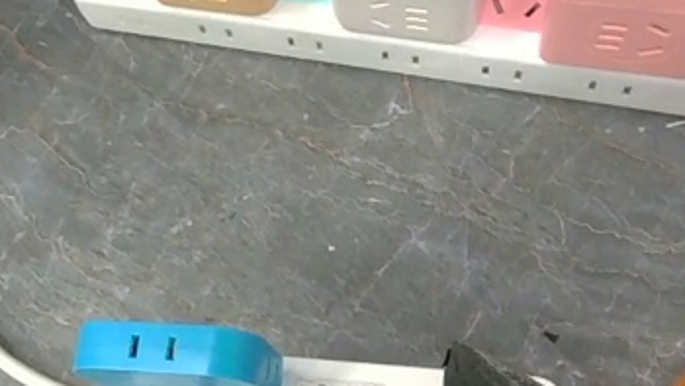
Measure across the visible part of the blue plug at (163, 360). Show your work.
True span ≈ 6.7 cm
Opposite edges: (77, 355), (280, 367)
Span in the image = √((280 - 77)² + (367 - 355)²) = 203 px
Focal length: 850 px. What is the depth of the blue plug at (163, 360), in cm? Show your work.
Distance from the camera = focal length · true span / span in the image = 850 · 6.7 / 203 = 28.1 cm
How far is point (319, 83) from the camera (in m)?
0.381
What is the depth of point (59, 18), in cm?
42.2
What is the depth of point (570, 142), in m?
0.348
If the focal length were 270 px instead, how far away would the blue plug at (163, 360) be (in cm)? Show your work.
Distance from the camera = focal length · true span / span in the image = 270 · 6.7 / 203 = 8.9 cm
